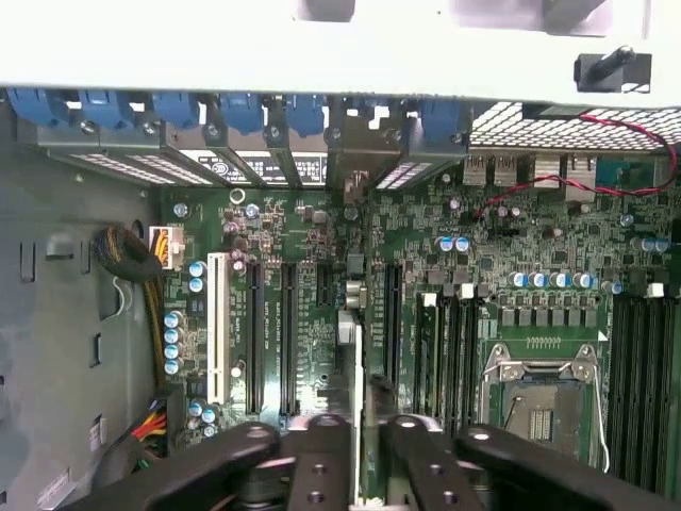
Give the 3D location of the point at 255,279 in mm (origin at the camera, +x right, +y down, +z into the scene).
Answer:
(-49, 11, 244)

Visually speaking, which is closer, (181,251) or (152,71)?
(152,71)

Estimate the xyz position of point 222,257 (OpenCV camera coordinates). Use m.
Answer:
(-0.065, -0.002, 0.234)

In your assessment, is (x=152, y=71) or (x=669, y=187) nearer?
(x=152, y=71)

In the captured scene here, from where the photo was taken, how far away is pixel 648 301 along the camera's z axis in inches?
10.09

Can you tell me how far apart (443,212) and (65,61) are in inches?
7.94

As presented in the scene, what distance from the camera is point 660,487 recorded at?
26.3cm

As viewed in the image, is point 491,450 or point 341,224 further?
point 341,224

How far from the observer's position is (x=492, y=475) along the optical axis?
0.096 metres

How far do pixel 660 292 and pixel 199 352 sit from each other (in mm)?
273

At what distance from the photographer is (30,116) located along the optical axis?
126 millimetres

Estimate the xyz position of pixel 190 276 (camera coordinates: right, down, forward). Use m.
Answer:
(-0.087, 0.009, 0.246)

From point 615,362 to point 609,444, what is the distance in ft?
0.171

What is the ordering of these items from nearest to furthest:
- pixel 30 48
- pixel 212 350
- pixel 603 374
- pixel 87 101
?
1. pixel 30 48
2. pixel 87 101
3. pixel 212 350
4. pixel 603 374

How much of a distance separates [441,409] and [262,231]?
0.153 metres

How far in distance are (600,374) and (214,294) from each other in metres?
0.242

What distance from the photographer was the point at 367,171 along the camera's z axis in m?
0.180

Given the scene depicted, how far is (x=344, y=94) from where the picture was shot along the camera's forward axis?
99 mm

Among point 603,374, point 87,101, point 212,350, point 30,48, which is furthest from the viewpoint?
point 603,374

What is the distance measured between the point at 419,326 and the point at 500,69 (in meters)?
0.176

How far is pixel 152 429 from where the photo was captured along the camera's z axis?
217mm

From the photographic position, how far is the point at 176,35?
9.5 centimetres

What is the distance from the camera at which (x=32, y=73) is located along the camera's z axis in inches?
3.73
